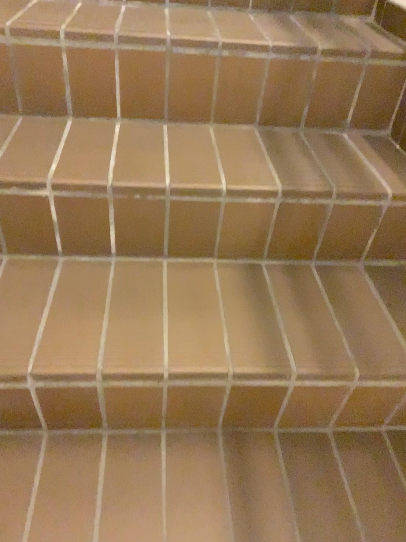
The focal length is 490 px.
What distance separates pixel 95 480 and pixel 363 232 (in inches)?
27.0

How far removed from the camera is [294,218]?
3.10 feet

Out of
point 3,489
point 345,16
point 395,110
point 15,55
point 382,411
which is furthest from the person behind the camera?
point 345,16

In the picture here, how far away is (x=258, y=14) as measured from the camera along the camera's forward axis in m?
1.24

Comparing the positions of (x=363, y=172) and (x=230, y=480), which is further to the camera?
(x=363, y=172)

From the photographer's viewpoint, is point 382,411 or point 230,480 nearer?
point 230,480

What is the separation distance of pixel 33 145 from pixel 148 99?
0.27 m

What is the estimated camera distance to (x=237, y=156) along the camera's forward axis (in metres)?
1.00

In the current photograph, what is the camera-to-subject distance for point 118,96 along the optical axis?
41.2 inches

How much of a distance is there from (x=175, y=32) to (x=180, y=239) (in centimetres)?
49

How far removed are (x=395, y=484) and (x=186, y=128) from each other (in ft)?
2.68

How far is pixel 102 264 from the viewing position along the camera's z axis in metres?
0.97

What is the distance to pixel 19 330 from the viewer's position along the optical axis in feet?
2.68

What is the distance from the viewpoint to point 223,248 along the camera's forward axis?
1004 millimetres

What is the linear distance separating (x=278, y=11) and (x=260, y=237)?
666 mm

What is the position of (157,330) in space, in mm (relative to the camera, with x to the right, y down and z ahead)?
(-79, 103, 841)

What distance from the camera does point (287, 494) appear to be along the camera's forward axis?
0.82 metres

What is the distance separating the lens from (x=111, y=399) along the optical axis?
0.81 m

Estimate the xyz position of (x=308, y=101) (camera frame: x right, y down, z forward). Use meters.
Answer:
(0.24, -0.38, 1.09)

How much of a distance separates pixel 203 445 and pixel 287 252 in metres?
0.42

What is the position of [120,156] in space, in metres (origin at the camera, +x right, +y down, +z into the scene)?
(-0.16, -0.23, 0.96)

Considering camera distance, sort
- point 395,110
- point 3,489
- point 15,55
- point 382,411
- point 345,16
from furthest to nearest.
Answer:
point 345,16 → point 395,110 → point 15,55 → point 382,411 → point 3,489

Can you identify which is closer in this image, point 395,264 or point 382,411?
point 382,411
